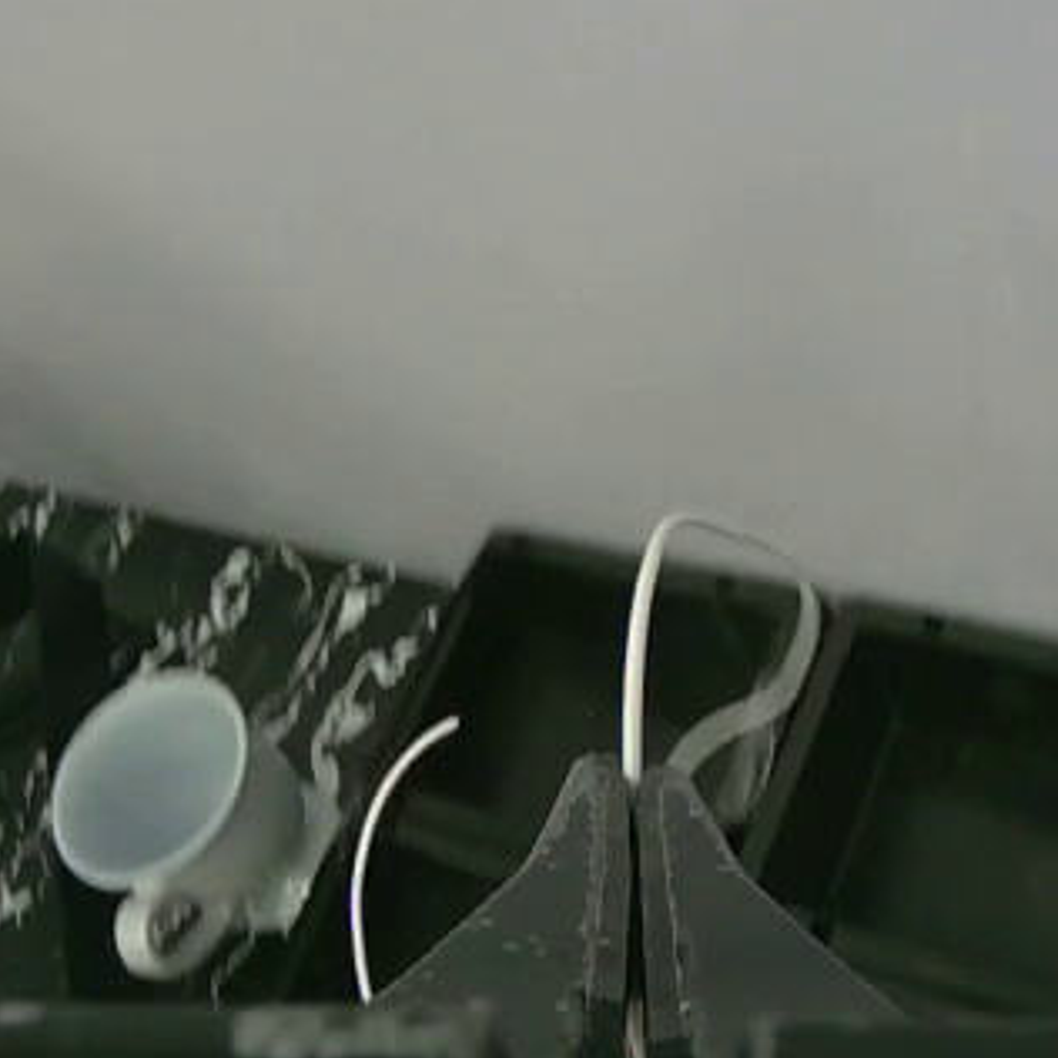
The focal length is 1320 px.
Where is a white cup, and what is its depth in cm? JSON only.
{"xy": [172, 801], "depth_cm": 51.7}
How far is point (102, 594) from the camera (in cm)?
66.3
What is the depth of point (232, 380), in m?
0.505
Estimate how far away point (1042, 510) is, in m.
0.374
